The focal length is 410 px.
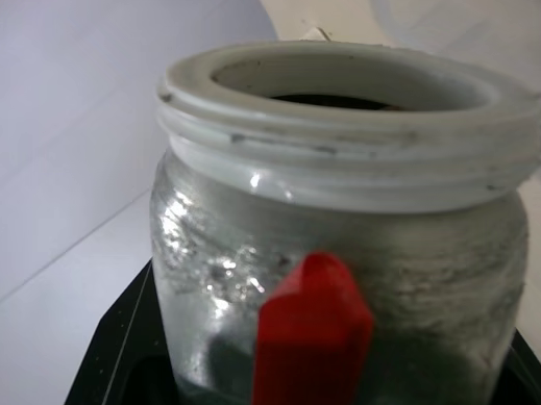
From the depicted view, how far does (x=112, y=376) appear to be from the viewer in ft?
0.19

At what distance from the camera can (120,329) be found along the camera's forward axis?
0.06 m

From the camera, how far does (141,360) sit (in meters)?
0.06

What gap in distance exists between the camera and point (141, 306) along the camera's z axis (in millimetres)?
65

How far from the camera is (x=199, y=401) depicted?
5.8 centimetres

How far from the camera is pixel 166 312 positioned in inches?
2.50

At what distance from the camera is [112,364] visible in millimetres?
59

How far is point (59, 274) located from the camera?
2.584ft
